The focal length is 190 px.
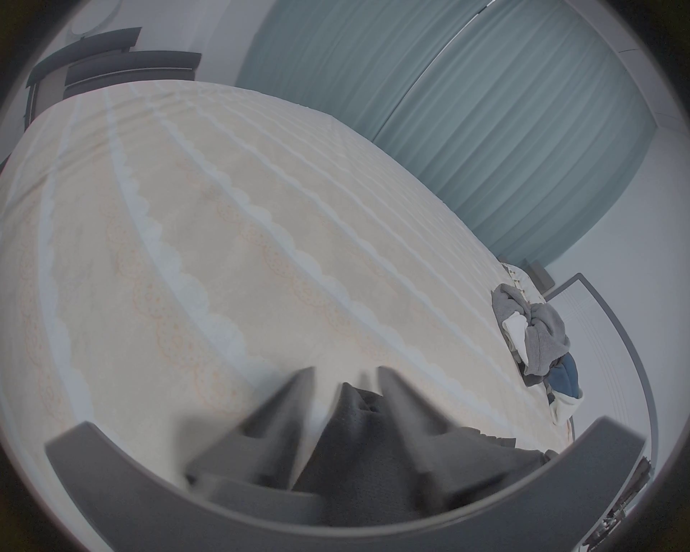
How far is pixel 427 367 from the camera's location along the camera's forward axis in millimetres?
136

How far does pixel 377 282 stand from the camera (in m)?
0.166

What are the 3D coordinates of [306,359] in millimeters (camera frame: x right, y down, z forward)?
(-20, 45, 94)

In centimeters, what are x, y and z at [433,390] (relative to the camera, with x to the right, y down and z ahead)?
(7.1, 9.0, 12.5)

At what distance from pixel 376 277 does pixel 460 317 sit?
14.2 centimetres

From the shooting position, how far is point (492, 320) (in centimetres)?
28.9

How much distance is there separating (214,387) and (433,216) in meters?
0.580

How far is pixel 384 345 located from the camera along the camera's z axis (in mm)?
128

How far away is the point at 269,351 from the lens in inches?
3.41

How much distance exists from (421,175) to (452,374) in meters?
1.377

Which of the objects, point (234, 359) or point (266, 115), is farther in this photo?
point (266, 115)

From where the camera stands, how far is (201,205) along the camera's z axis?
0.111 m

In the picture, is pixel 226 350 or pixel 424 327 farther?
pixel 424 327

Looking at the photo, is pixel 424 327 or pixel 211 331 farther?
pixel 424 327

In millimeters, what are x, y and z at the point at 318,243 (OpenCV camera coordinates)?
(-21, -28, 155)

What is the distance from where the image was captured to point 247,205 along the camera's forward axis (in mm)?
136

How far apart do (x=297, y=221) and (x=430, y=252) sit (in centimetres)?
22.5

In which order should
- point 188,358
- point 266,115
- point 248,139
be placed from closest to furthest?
1. point 188,358
2. point 248,139
3. point 266,115

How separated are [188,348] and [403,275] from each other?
190 millimetres

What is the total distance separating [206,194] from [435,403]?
0.242m

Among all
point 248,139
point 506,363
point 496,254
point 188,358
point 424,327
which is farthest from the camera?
point 496,254

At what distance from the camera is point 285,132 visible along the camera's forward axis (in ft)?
0.979

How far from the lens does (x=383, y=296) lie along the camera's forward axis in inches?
6.25
